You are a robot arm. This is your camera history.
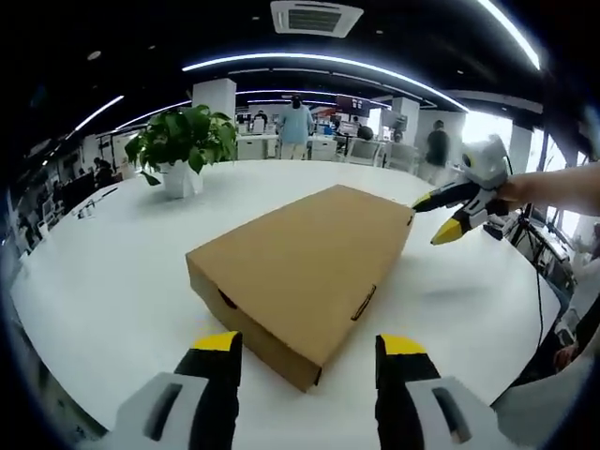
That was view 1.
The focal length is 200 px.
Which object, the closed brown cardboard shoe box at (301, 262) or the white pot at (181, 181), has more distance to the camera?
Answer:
The white pot.
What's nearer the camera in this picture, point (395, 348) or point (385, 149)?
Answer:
Point (395, 348).
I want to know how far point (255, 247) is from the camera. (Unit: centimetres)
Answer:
17.2 cm.
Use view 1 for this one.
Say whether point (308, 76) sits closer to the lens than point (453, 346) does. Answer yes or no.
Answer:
No.
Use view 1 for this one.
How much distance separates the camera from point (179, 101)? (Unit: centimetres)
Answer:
376.1 cm.
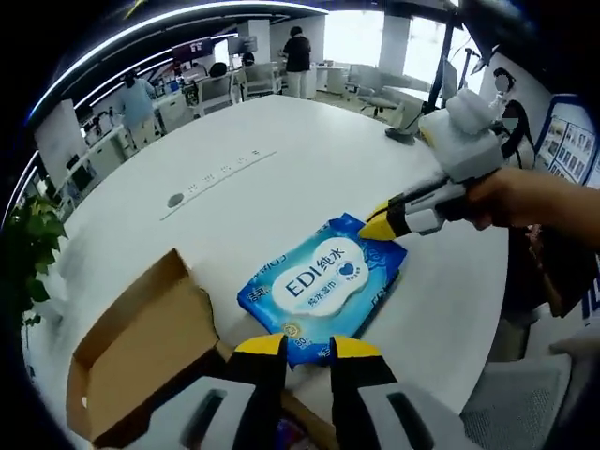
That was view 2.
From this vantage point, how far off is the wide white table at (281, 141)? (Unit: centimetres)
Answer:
45.6 cm.
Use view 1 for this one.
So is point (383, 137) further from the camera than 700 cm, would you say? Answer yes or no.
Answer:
No.
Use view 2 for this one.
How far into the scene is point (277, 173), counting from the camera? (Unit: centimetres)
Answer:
36.7 cm.
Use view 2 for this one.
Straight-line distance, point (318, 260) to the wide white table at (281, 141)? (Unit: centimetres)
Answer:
38.1 cm.
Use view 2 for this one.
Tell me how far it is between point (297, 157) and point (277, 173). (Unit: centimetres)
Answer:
7.3 cm.
